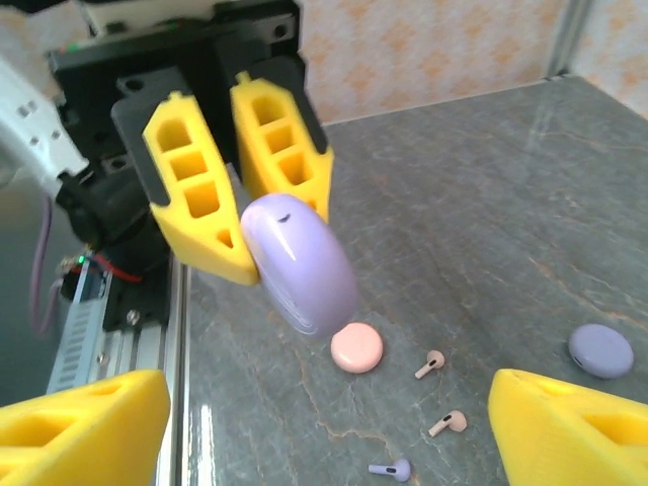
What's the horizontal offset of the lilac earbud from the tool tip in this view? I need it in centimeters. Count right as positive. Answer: 5.0
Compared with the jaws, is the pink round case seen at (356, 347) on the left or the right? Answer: right
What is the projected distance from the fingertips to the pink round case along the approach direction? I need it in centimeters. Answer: 22.2
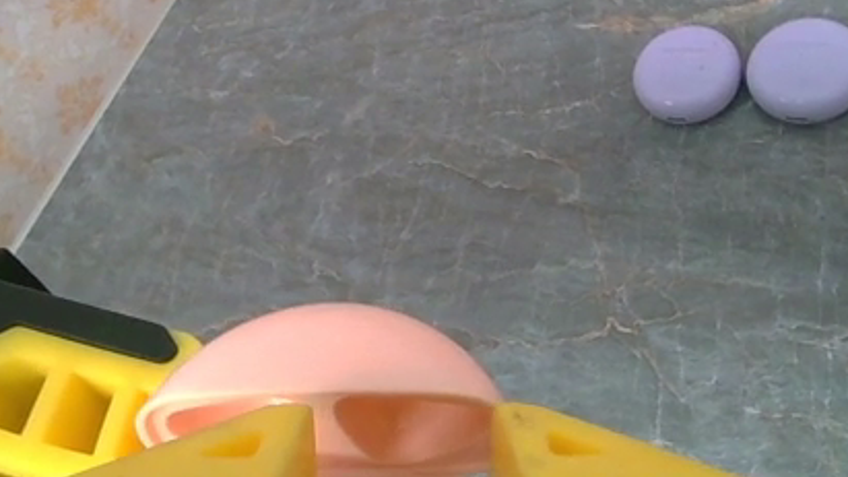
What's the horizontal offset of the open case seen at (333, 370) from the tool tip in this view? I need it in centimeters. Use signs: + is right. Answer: -0.8
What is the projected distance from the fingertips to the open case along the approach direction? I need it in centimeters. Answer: 0.5
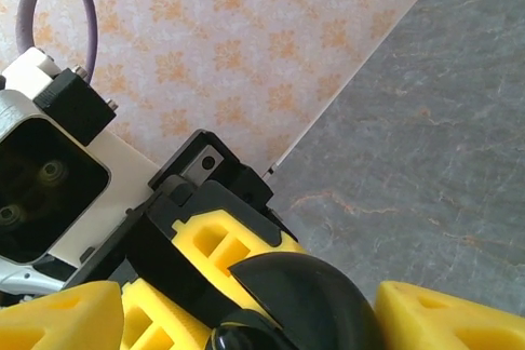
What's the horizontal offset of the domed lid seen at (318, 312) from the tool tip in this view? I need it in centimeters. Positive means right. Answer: 1.4
